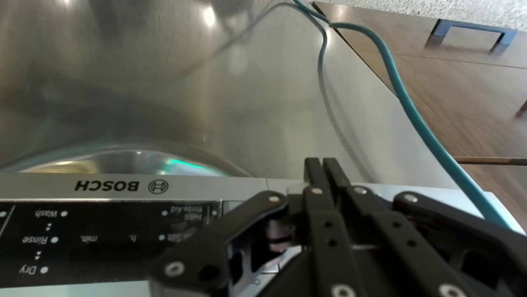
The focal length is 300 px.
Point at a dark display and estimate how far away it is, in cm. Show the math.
Pixel: (102, 247)
Opposite edges: (111, 199), (111, 281)
Span in pixels = 281 - 199 = 82 px
True span ≈ 4.6 cm
Distance from the camera = focal length · true span / span in pixels = 300 · 4.6 / 82 = 16.8 cm
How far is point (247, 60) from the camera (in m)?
0.42
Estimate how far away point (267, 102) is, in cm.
33.7
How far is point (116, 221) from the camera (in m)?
0.17
